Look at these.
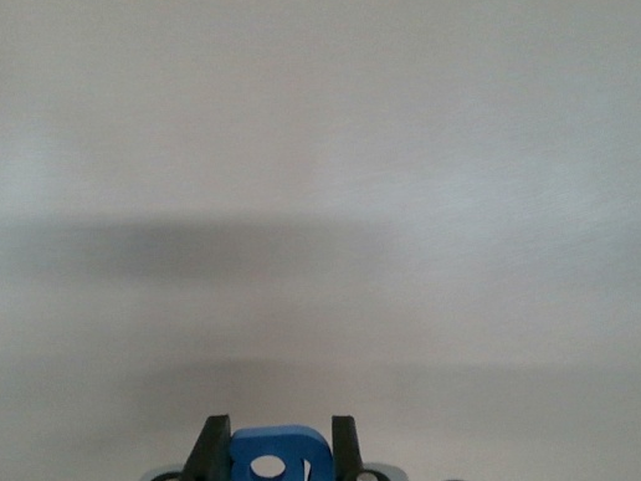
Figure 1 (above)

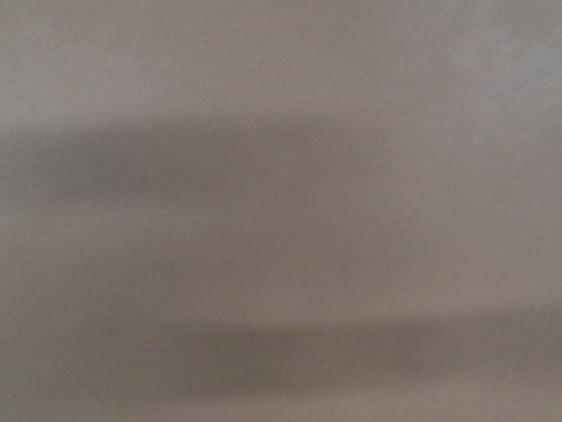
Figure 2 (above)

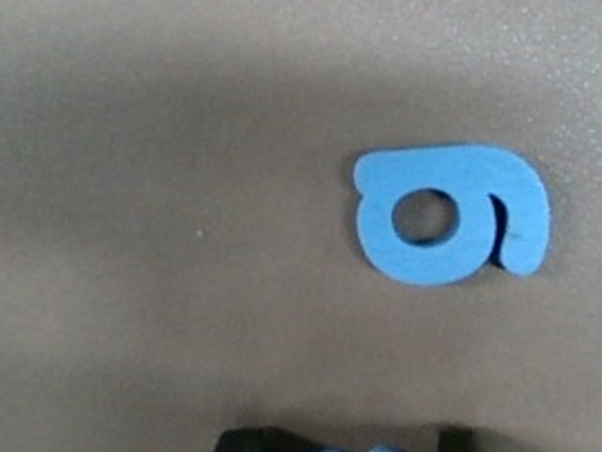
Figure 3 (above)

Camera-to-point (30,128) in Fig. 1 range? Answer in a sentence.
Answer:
From the lens, point (30,128) in Fig. 1 is about 24.0 centimeters away.
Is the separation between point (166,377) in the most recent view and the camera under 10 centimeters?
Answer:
no
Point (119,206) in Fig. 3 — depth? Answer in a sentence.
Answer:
The estimated depth of point (119,206) in Fig. 3 from the camera is 16.0 centimeters.
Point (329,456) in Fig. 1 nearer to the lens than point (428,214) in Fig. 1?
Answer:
yes
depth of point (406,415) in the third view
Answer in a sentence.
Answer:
Point (406,415) in the third view appears at a camera distance of 15.7 centimeters.
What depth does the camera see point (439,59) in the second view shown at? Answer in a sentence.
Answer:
The distance from the camera to point (439,59) in the second view shown is 23.0 centimeters.
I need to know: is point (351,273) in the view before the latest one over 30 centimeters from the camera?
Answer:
no
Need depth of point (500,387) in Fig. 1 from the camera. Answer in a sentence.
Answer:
Seen from the camera, point (500,387) in Fig. 1 lies at a depth of 23.8 centimeters.
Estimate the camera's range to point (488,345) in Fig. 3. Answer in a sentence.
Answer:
The distance between the camera and point (488,345) in Fig. 3 comes out to 15.4 centimeters.
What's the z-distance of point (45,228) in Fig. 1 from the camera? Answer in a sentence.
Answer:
Point (45,228) in Fig. 1 sits 24.1 centimeters from the camera.
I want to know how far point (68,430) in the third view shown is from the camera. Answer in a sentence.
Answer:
Point (68,430) in the third view shown is at a depth of 16.6 centimeters.
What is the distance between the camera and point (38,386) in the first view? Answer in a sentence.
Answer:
Measured from the camera, point (38,386) in the first view is 24.3 centimeters away.
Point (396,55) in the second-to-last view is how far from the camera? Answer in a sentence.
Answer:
The z-distance from the camera to point (396,55) in the second-to-last view is 23.2 centimeters.
